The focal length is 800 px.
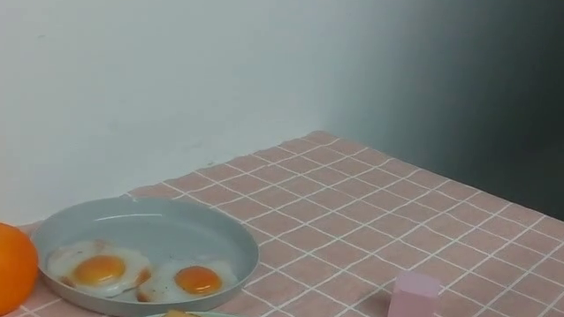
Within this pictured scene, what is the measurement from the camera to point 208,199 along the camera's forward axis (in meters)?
0.837

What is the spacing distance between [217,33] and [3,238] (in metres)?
0.345

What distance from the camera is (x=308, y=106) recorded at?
3.310 ft

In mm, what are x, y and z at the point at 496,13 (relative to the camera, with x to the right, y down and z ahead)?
(348, -234, 1316)

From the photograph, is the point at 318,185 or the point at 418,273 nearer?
the point at 418,273

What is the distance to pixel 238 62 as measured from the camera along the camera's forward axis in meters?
0.881

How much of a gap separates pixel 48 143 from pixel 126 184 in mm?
117

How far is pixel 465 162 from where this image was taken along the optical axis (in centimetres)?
145.9

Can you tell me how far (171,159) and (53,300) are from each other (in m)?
0.251

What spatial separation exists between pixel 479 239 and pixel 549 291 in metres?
0.112

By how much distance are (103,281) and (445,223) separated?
0.398 metres

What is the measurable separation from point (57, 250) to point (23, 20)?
0.634 ft

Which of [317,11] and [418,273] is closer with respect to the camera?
[418,273]

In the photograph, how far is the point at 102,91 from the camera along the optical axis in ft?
2.462

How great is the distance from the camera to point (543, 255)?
2.706 ft

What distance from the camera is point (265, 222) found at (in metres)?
0.806

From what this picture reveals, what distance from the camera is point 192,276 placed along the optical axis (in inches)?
26.01

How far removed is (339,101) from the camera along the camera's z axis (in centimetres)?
105.5

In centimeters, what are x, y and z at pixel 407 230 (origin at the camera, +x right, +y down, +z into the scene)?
(13.3, 7.7, 84.0)

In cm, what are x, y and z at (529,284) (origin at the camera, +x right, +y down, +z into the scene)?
(23.9, 12.2, 76.2)

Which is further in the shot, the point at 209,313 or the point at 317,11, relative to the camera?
the point at 317,11
